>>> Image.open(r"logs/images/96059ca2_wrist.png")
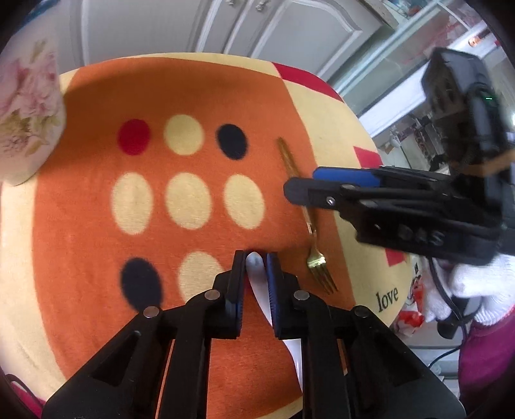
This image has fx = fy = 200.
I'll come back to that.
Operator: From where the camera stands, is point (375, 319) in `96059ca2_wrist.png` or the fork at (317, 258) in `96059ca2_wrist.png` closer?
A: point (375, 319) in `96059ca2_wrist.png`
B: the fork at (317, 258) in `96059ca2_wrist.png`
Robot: A
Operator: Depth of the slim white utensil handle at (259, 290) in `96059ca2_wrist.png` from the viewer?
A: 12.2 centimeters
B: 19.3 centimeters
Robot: A
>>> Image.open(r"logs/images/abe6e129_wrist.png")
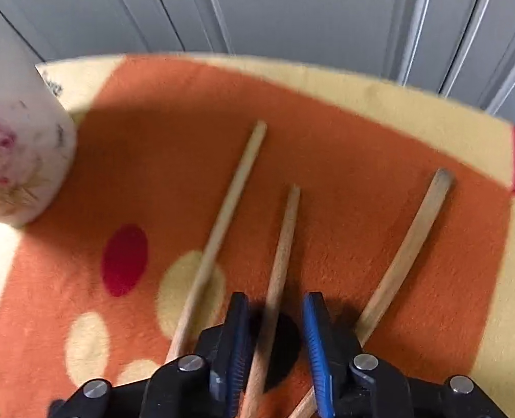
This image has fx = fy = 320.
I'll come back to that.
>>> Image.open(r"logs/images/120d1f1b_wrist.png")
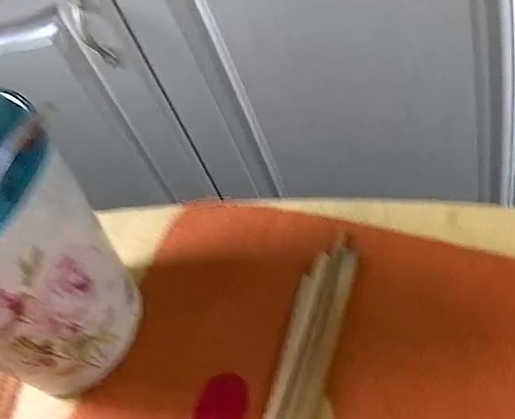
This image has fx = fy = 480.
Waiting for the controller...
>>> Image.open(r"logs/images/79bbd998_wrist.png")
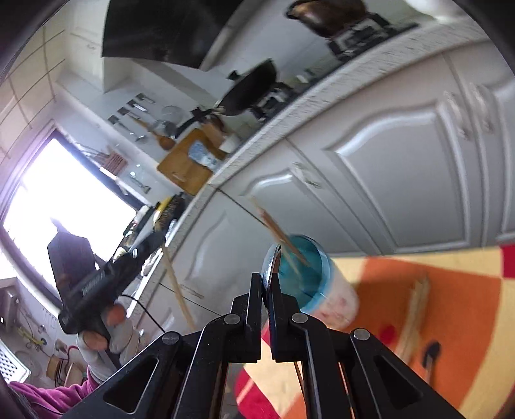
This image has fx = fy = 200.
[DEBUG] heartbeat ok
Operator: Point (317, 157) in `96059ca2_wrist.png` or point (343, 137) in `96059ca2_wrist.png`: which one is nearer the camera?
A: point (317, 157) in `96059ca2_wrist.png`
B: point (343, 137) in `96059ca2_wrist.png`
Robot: A
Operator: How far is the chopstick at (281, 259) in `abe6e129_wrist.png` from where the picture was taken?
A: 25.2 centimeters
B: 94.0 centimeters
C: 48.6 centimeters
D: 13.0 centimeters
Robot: D
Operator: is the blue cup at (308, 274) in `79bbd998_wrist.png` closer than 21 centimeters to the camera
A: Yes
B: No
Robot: B
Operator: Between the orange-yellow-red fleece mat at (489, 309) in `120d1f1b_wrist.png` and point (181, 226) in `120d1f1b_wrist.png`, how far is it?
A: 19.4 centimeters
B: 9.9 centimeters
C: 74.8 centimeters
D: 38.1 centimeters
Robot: A
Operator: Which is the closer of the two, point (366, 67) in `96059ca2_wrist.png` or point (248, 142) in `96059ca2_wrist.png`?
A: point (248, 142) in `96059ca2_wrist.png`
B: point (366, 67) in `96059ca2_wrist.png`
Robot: A
